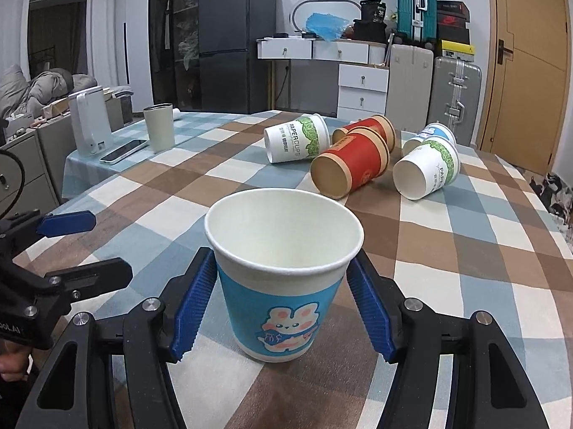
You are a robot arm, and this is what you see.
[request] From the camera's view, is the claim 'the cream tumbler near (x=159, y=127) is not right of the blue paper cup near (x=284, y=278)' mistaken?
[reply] No
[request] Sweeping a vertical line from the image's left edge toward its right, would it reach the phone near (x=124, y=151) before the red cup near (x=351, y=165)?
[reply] Yes
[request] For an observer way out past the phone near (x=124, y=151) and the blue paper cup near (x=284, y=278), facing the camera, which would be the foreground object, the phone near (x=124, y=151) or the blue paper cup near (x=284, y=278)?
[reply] The phone
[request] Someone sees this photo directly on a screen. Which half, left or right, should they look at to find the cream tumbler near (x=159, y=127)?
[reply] Left
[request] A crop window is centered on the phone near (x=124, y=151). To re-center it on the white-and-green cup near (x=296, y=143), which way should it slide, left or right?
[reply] Right
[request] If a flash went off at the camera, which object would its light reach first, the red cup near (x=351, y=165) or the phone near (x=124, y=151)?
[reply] The red cup
